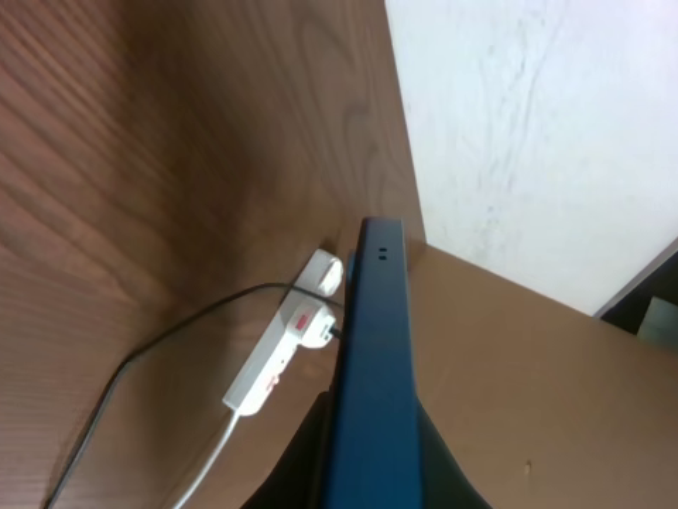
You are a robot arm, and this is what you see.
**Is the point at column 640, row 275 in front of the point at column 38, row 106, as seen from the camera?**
no

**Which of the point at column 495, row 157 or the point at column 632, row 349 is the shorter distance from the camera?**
the point at column 495, row 157

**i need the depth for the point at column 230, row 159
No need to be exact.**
~357 millimeters

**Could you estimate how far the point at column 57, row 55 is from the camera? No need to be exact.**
~224 millimeters

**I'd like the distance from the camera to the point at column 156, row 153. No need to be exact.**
~297 millimeters

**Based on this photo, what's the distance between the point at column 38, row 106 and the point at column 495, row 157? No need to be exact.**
~486 millimeters

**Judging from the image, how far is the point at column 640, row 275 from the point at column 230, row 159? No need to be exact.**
~582 millimeters

